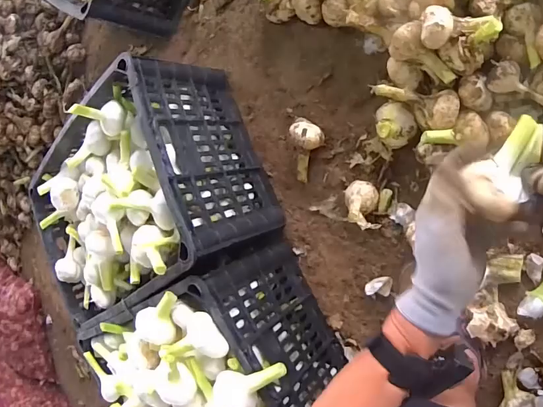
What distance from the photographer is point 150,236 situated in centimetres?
53.1

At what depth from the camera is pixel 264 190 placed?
2.176 feet

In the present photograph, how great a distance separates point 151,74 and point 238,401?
0.445 metres

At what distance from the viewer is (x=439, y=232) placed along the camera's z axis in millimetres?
301

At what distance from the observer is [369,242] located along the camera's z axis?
1.967 ft

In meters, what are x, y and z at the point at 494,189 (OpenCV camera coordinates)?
(0.170, -0.010, 0.280)

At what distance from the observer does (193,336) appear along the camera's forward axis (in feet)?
1.605

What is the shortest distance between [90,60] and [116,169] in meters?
0.555

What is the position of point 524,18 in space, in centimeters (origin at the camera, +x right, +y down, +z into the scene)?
(28.5, -22.7, 38.1)

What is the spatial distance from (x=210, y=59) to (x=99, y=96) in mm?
238

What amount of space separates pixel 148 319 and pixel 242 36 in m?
0.480

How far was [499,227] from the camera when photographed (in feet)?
0.984

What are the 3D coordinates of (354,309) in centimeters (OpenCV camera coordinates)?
(12.8, 17.1, 63.6)

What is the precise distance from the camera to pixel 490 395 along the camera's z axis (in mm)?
532

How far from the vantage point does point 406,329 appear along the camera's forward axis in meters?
0.323

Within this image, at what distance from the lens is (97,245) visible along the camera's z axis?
0.569 meters
